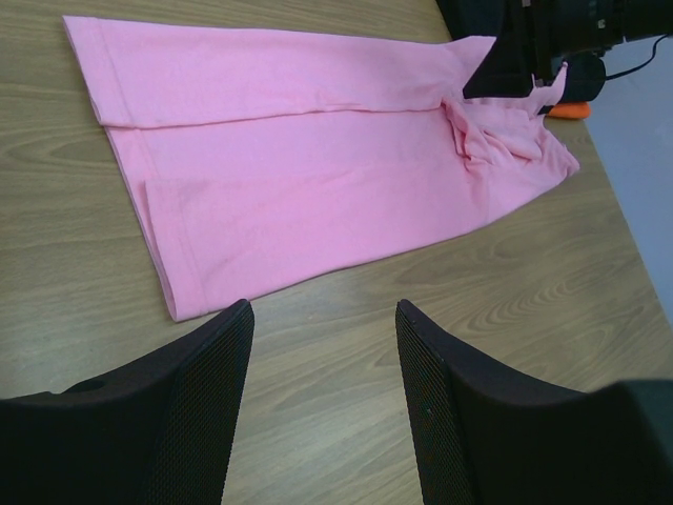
**Question:** Give the depth of pixel <531, 152> relative to the camera. Answer in a sentence.
**Answer:** That's 55.6cm.

**Question:** Give the depth of pixel <554, 396> relative to the camera. Answer in a sentence.
**Answer:** That's 6.1cm.

**Question:** Give the depth of pixel <208, 297> relative to the camera. Answer in a sentence.
**Answer:** That's 30.1cm.

**Question:** Give the depth of pixel <580, 17> relative to the camera. Answer in a sentence.
**Answer:** That's 35.8cm.

**Question:** Give the depth of pixel <276, 17> relative to the camera. Answer in a sentence.
**Answer:** That's 41.9cm.

**Question:** Give the depth of pixel <133, 408> relative to the camera. Answer in a sentence.
**Answer:** That's 6.4cm.

